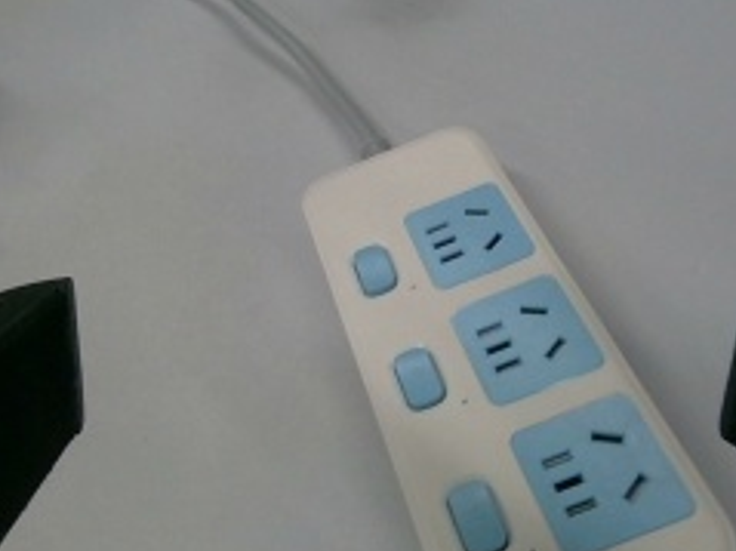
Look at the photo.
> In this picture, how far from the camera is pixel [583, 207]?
0.252 metres
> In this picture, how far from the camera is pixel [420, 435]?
0.189 metres
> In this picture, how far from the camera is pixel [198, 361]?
0.252 metres
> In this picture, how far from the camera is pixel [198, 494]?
0.224 metres
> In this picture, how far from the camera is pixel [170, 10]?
0.390 metres
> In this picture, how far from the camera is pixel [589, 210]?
0.251 metres
